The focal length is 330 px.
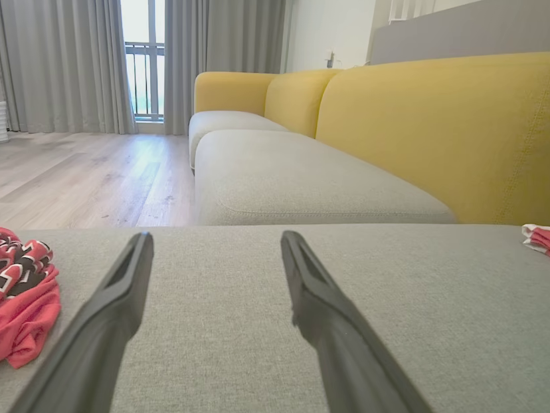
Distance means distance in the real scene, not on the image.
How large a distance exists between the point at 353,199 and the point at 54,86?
367.4 centimetres

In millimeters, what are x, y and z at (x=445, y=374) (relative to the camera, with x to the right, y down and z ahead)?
(123, 123, 255)

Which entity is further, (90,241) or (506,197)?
(506,197)

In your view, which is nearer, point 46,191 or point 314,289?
point 314,289

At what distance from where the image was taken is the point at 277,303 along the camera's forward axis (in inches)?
11.87

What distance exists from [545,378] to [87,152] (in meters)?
2.837

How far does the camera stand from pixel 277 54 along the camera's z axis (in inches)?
142.40

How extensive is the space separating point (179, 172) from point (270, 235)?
1810 millimetres

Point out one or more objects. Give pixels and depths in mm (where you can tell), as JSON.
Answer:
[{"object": "wooden floor", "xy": [23, 174], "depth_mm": 1767}, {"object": "bright window", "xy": [141, 42]}]

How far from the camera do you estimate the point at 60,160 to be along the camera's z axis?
2.176 m

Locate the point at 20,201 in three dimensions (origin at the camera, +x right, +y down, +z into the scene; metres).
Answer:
(-1.244, -0.026, 1.394)

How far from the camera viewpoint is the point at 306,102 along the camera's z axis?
1866 mm

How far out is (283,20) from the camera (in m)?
3.519

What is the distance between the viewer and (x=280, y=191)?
0.734m

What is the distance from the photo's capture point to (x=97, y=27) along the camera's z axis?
307.4 centimetres

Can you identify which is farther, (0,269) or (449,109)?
(449,109)

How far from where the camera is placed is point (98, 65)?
317.9cm

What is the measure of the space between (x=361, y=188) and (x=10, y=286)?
2.302 ft
